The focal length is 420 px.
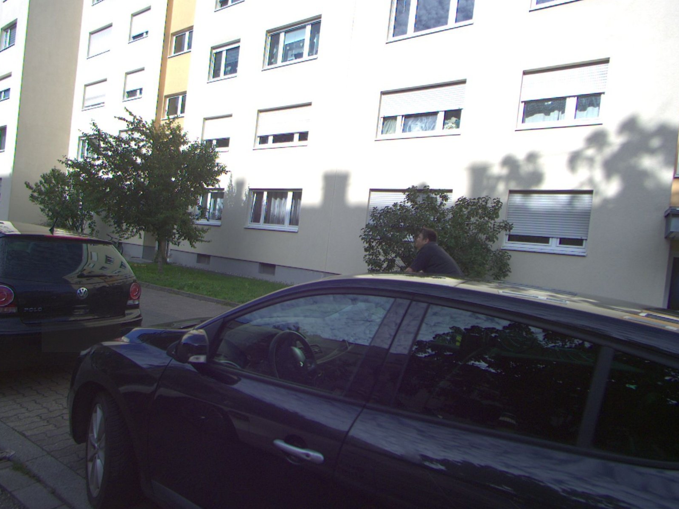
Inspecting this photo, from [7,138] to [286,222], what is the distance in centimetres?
1825

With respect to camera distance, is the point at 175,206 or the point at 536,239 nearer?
the point at 536,239

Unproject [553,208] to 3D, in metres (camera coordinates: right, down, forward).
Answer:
(4.88, -1.00, 9.91)

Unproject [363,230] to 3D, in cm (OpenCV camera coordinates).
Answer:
(69, -67, 1239)

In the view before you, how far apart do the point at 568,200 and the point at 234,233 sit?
10.7 metres

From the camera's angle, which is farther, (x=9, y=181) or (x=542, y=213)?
(x=9, y=181)

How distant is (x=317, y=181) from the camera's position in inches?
528

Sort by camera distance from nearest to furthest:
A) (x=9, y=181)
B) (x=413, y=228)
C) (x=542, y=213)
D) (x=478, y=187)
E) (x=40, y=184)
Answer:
1. (x=413, y=228)
2. (x=542, y=213)
3. (x=478, y=187)
4. (x=40, y=184)
5. (x=9, y=181)

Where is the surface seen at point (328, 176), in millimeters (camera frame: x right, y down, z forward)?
(-363, -2356, 13195)

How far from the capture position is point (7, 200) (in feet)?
69.4

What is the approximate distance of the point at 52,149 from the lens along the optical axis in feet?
73.7

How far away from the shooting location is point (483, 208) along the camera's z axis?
31.4 ft

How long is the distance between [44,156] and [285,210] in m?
16.4

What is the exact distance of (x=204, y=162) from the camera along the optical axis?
1205 cm

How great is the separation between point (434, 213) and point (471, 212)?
2.90ft

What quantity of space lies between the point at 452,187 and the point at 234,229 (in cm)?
808

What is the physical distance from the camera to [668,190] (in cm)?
871

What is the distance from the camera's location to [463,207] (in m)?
9.42

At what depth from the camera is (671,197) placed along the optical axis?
869 cm

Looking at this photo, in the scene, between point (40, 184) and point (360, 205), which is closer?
point (360, 205)

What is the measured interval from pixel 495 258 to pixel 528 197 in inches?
61.7

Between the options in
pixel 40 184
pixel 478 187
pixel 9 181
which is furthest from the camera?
pixel 9 181

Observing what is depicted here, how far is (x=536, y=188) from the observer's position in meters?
10.0
